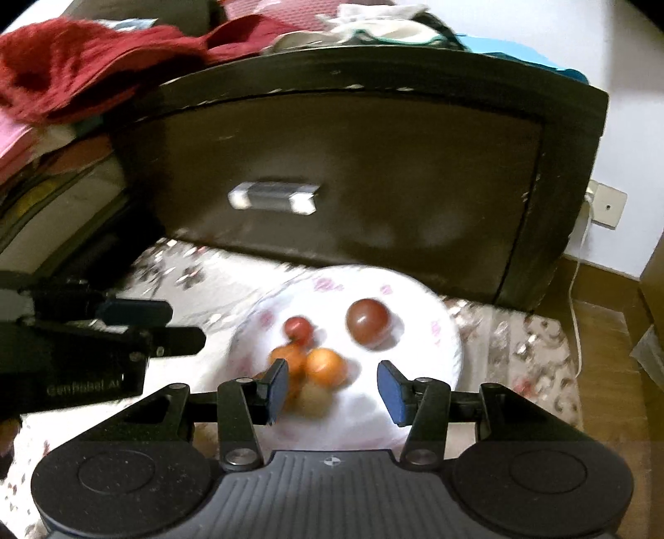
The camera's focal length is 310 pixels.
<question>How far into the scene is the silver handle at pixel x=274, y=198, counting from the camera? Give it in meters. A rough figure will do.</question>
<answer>approximately 0.27 meters</answer>
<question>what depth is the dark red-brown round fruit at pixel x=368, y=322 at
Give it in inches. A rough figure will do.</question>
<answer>approximately 9 inches</answer>
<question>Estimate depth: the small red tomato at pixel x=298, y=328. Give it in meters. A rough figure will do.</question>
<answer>approximately 0.25 meters</answer>
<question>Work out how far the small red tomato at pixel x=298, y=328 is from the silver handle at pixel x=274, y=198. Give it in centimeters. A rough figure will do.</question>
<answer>approximately 12 centimeters</answer>
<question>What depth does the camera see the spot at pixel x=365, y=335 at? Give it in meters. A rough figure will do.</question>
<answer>approximately 0.23 meters</answer>
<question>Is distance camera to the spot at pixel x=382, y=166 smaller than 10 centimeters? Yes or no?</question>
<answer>no</answer>
